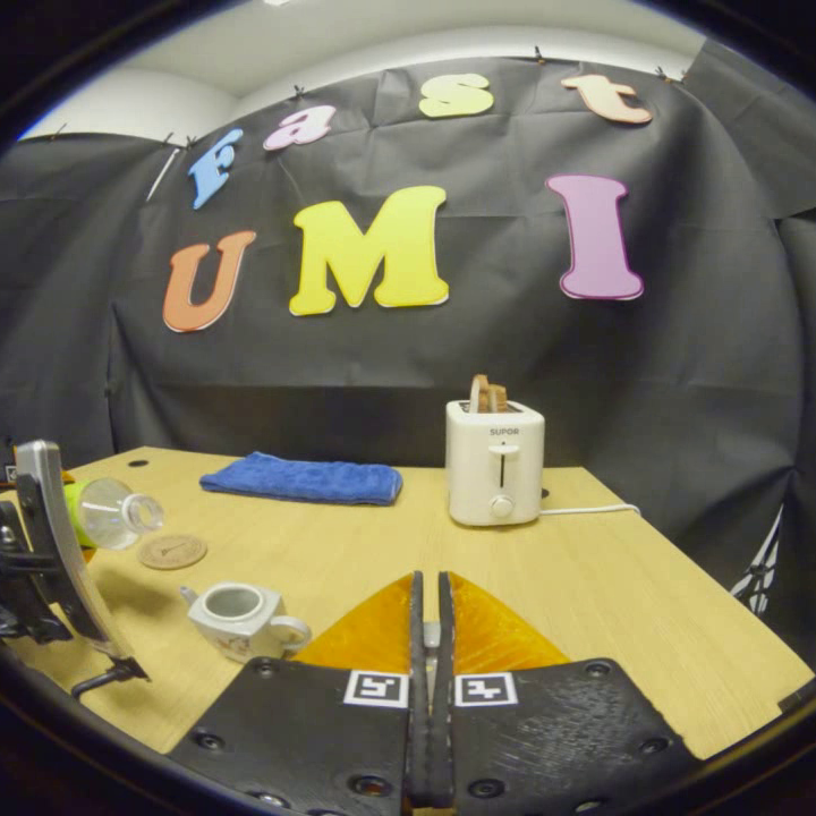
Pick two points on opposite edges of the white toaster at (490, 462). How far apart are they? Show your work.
Actual size ~ 12.7 cm
Edge pixels: (445, 462), (541, 464)
Apparent size = sqrt((541 - 445)**2 + (464 - 462)**2) = 96 px
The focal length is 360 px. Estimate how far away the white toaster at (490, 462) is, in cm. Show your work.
Distance from the camera = focal length * actual size / apparent size = 360 * 12.7 / 96 = 47.6 cm
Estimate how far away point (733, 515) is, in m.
0.544
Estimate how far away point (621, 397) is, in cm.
63.0
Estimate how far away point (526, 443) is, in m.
0.446
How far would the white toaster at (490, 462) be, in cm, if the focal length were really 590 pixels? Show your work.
Distance from the camera = focal length * actual size / apparent size = 590 * 12.7 / 96 = 78.1 cm
